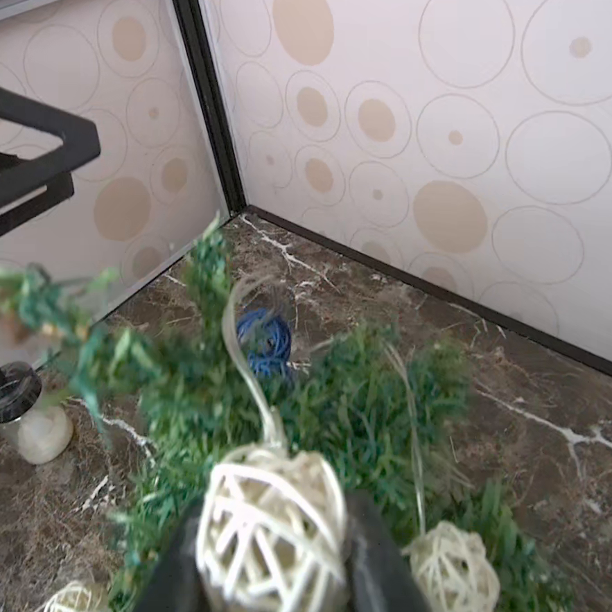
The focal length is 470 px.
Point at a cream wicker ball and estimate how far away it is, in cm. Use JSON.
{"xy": [273, 525], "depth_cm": 7.3}
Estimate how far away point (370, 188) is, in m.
0.702
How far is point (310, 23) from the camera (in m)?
0.616
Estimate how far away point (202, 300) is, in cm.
12.9
